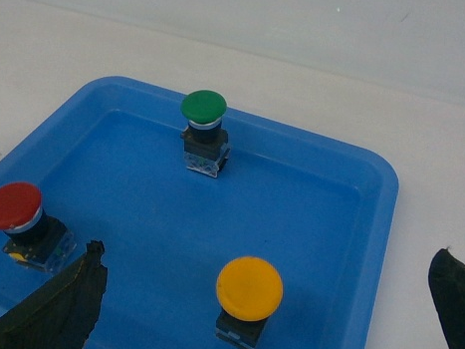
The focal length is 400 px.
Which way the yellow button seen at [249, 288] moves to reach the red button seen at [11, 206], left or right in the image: left.
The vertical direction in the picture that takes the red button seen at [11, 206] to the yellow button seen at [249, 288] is down.
